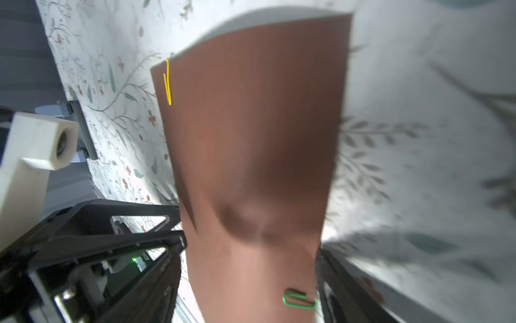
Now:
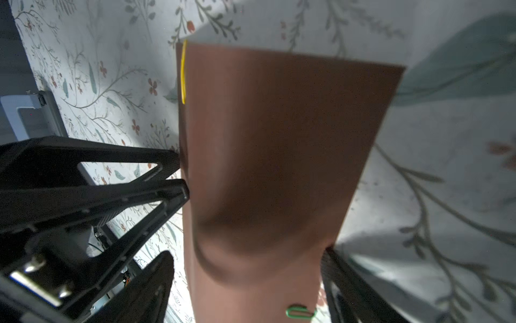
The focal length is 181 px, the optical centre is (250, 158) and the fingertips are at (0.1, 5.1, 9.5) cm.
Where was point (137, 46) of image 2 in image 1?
[151, 29]
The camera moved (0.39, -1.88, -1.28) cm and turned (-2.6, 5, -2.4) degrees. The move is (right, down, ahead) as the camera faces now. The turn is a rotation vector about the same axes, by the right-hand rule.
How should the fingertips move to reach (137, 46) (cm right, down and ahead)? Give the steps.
In image 1: (151, 29)
Lens distortion: small
Without the rotation = (151, 29) rotated by (2.6, -5, 2.4) degrees = (132, 4)
Disparity in y = 4 − 46 = -42 px
Pixels from centre = 4 − 158 = -154 px
Depth = (focal length × move down − pixels from centre × move ahead) ÷ disparity = (181 × (-1.88) − (-154) × (-1.28)) ÷ (-42) = (-340.28 − 197.12) ÷ (-42) = -537.4 ÷ (-42) = 12.8 cm
Right of the camera ≈ -7.9 cm
Down from the camera ≈ -7.4 cm
Offset = (right, down, depth) − fingertips = (-7.9, -7.4, 12.8) − (0.1, 5.1, 9.5) = (-8.0, -12.5, 3.3) cm
Between the fingers? no
